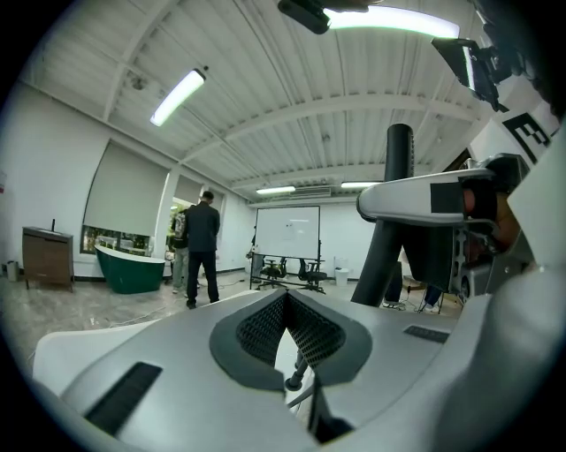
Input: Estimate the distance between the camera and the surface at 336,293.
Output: From the viewpoint of this photo, the surface at 336,293 is 2.69 m away.
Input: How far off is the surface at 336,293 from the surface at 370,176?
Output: The surface at 336,293 lies at a distance from the surface at 370,176 of about 2.99 m.
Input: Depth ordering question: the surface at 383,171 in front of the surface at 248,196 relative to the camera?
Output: yes
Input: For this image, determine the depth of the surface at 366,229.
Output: Measured from the camera, the surface at 366,229 is 3.66 m away.
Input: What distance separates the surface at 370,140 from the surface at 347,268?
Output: The straight-line distance between the surface at 370,140 and the surface at 347,268 is 3.34 m.
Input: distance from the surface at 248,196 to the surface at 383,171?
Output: The 3D distance between the surface at 248,196 and the surface at 383,171 comes to 4.14 m.
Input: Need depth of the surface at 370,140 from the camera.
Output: Along the camera's viewing axis, the surface at 370,140 is 1.90 m out.
